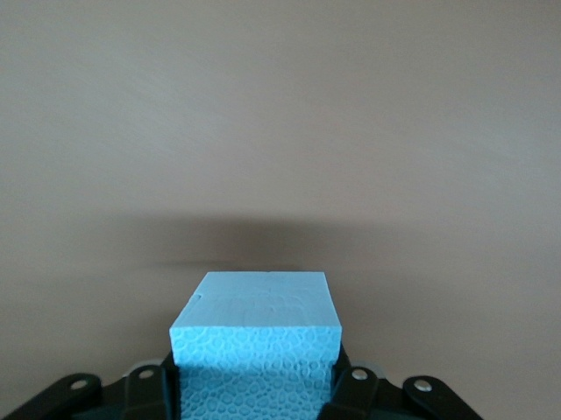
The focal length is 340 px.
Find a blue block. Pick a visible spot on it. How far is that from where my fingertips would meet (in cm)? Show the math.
Where the fingertips would meet: pixel (261, 342), depth ≈ 16.4 cm
Blue block: pixel (256, 336), depth ≈ 12.6 cm
Ahead = object depth − fingertip depth = 12.6 − 16.4 = -3.8 cm
Right of the fingertips ≈ 0.0 cm
Down from the fingertips ≈ -1.7 cm
Straight-line distance = √(ahead² + right² + down²) = √((-3.8)² + 0.0² + (-1.7)²) = 4.2 cm
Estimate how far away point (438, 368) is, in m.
0.258
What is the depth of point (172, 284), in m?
0.219
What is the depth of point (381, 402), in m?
0.106
